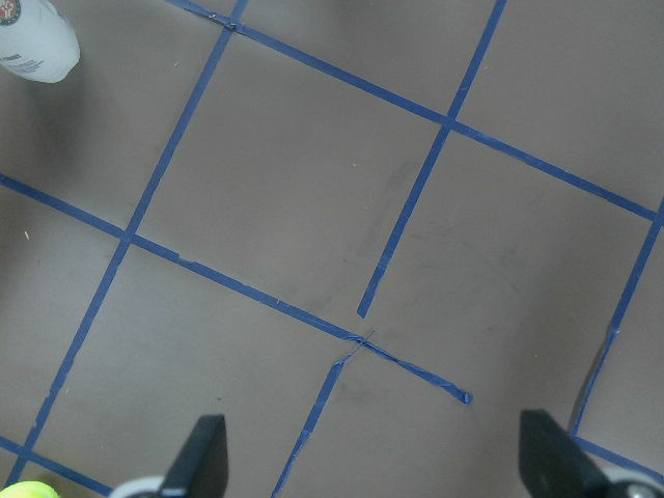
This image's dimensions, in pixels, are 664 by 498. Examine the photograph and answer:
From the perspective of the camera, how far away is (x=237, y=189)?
48.7 centimetres

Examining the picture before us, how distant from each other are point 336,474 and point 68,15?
0.541 metres

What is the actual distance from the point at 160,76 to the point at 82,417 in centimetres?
35.2

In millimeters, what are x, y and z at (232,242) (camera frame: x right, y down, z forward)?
(-101, -9, 485)

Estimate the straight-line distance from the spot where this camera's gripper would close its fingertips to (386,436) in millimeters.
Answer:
347

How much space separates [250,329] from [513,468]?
29.7cm

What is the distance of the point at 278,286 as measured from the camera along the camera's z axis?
1.589 feet

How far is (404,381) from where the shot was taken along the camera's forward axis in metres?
0.483

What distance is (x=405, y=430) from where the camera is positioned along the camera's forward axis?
481mm

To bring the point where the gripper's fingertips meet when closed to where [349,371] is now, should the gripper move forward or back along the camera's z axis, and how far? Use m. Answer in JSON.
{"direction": "forward", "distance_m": 0.322}

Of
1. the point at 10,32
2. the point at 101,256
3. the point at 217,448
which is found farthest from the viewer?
the point at 101,256

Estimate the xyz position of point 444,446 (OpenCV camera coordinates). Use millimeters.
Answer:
(111, 196, 481)

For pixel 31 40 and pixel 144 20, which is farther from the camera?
pixel 144 20

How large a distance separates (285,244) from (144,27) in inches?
10.47

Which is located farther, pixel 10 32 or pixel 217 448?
pixel 10 32

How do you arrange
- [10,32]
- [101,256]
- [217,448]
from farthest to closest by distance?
[101,256] → [10,32] → [217,448]

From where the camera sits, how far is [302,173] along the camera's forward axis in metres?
0.489

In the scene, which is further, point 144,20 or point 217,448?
point 144,20

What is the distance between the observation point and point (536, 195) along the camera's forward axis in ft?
1.611

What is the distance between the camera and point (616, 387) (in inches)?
19.10

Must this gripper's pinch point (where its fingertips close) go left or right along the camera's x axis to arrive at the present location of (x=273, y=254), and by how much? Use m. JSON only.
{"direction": "left", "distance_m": 0.073}

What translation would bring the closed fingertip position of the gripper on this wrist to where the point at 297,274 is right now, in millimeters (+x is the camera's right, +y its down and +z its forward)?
(-49, -34, 325)

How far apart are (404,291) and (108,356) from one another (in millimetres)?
302

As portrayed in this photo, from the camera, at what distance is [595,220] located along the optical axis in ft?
1.610

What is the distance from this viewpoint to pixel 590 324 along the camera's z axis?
487 mm

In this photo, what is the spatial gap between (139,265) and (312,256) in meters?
0.174

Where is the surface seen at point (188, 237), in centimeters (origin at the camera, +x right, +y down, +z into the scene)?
(-14.6, -1.4, 48.5)
